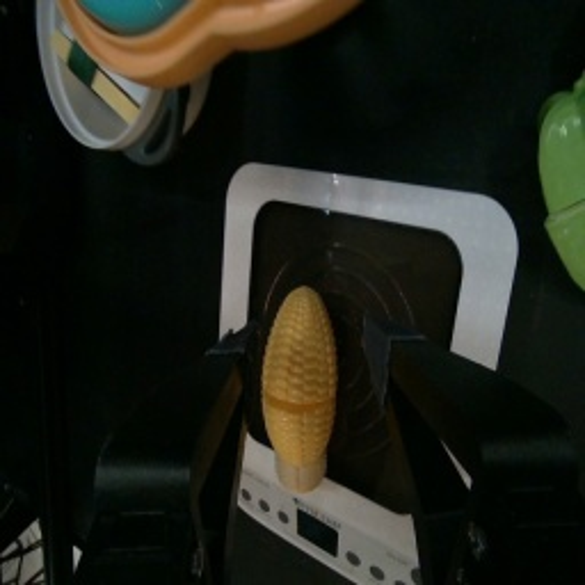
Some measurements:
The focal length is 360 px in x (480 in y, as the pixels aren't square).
Pixel (330, 225) has a depth from the camera of twenty centimetres.
In this photo, of pixel (158, 378) and the yellow corn cob at pixel (300, 385), the more distant one is pixel (158, 378).
The image puts pixel (563, 481) at a depth of seven centimetres.
The image puts pixel (188, 444) at a depth of eight centimetres.
Along the camera's viewing axis, pixel (373, 538) is twenty centimetres out.
The z-distance from the camera to pixel (170, 69) is eleven centimetres.
